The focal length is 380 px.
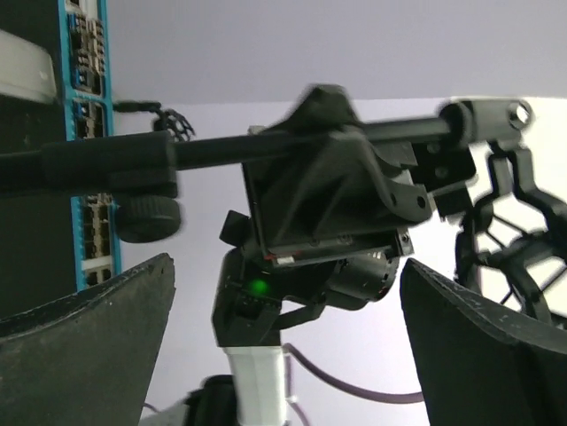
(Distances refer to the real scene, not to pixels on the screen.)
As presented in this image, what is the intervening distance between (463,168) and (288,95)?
80.5 cm

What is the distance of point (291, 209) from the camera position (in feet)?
0.557

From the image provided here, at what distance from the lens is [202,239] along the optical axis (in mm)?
952

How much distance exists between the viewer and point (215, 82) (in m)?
0.940

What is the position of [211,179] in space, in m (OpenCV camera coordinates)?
(-0.182, -0.085, 0.987)

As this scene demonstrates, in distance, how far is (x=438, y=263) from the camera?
937mm

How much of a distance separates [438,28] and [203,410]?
78.6cm

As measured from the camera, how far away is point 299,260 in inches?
7.89

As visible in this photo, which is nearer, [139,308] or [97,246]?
[139,308]

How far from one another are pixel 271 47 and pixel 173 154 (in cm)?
75.8

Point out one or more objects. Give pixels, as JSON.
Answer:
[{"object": "ring-shaped shock mount", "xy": [561, 266]}]

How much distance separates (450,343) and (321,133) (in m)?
0.086

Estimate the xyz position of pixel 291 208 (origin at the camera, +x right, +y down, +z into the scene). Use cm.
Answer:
(0.4, -0.2, 17.0)

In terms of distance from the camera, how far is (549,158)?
3.308 ft

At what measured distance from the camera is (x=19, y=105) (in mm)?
315

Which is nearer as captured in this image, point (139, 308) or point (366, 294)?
point (139, 308)

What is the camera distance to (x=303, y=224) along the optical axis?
19.1 cm

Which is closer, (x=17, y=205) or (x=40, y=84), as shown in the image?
(x=40, y=84)
